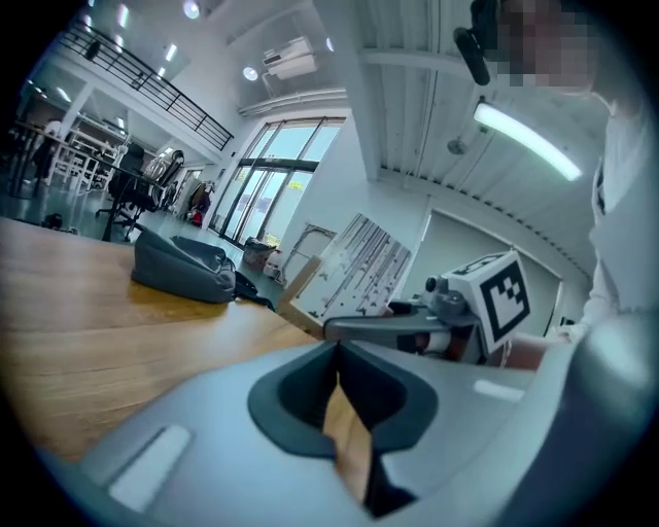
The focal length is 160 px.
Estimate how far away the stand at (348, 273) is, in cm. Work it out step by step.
Physical size ~ 7.8 cm
Edge pixels: (326, 259), (388, 301)
Size in the image = sqrt((388 - 326)**2 + (301 - 259)**2) = 75 px
Distance = focal length * physical size / size in the image = 160 * 7.8 / 75 = 16.6 cm
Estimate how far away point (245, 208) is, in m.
3.718
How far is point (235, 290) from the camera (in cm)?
49.6
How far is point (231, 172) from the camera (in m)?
3.984
